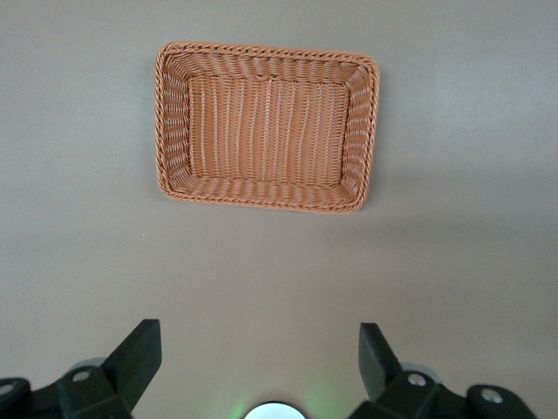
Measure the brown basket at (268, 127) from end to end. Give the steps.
Physical span ≈ 34.4 cm
Edges: (156, 119), (373, 135)
Span in the image = √((373 - 156)² + (135 - 119)²) = 218 px
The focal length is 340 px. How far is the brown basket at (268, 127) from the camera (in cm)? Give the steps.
Distance from the camera = focal length · physical span / span in the image = 340 · 34.4 / 218 = 53.7 cm
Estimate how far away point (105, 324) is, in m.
0.69
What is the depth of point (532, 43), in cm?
54.9
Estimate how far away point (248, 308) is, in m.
0.67
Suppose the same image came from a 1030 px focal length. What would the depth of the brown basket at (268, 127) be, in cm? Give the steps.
Distance from the camera = focal length · physical span / span in the image = 1030 · 34.4 / 218 = 162.5 cm
